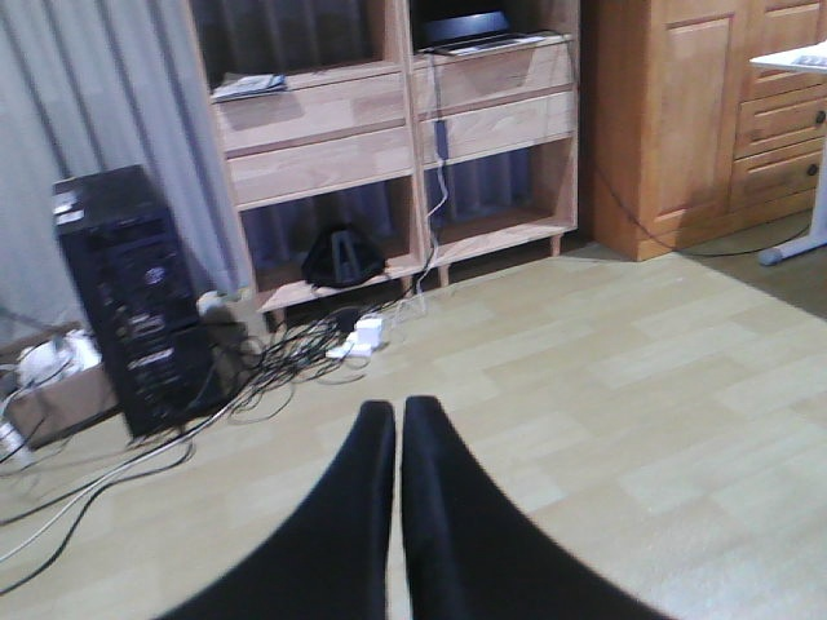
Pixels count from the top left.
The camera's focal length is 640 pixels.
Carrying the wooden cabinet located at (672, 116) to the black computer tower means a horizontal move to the left in the frame.
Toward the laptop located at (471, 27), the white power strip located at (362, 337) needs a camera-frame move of 34.4 cm to the right, 99.4 cm up and 13.2 cm forward.
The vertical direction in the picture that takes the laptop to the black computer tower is down.
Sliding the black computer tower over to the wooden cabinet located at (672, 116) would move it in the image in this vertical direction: up.
